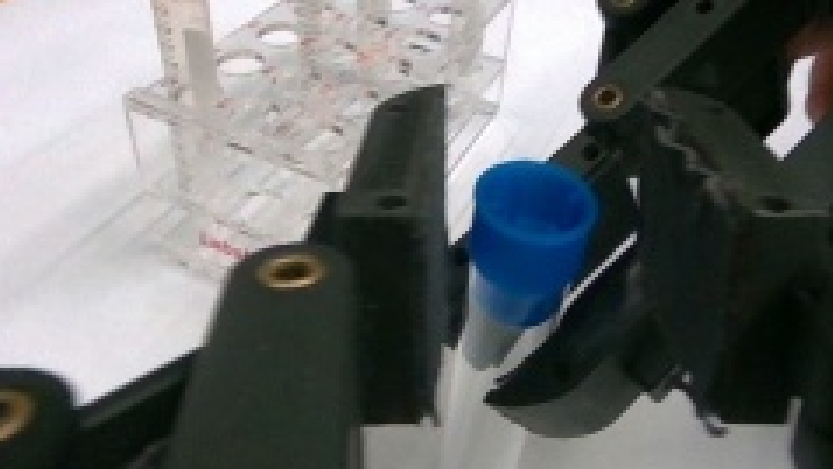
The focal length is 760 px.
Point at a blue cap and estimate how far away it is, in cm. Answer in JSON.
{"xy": [533, 222], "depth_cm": 10.2}
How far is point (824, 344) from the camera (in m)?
0.068
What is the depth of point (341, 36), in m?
0.295
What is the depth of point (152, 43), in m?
0.406
